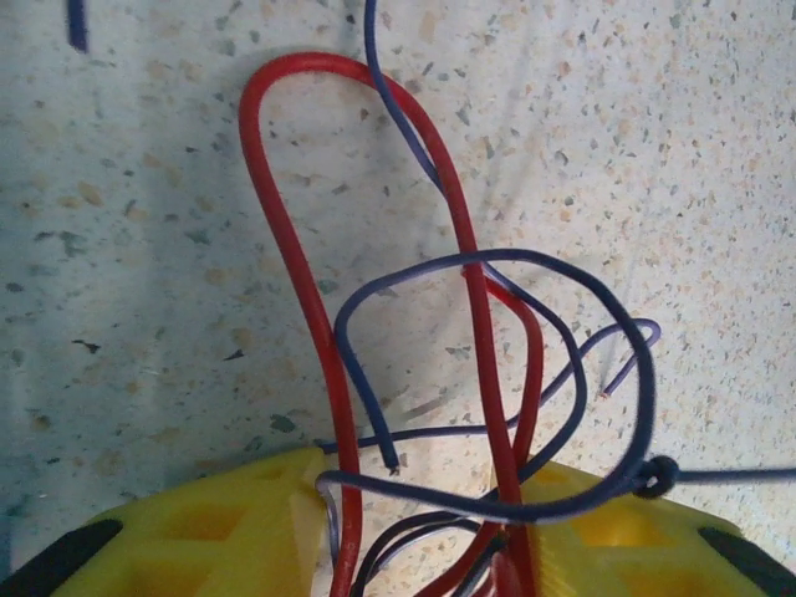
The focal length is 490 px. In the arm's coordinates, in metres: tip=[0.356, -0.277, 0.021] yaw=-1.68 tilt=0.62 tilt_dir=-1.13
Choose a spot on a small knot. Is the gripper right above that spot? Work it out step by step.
Small knot: at (659, 473)
Going straight down, the gripper lands at: (381, 455)
Error right in the image ≈ 0.014 m
Error up in the image ≈ 0.016 m, ignoring height (the point only appears below the landing spot because of the viewpoint)
Image right, in the arm's axes = (cos(yaw), sin(yaw)) = (cos(-1.68), sin(-1.68)) = (-0.109, -0.994)
Image up, in the arm's axes = (-sin(yaw), cos(yaw)) = (0.994, -0.109)
Move = error right · image right + error up · image up = 0.014 · (-0.109, -0.994) + 0.016 · (0.994, -0.109) = (0.014, -0.016) m
Goal = tip + move = (0.356, -0.277) + (0.014, -0.016) = (0.370, -0.293) m
Distance to move = √(0.014² + (-0.016)²) = 0.021 m
Lined up (within 0.02 m)? 0.021 ≥ 0.02, so no
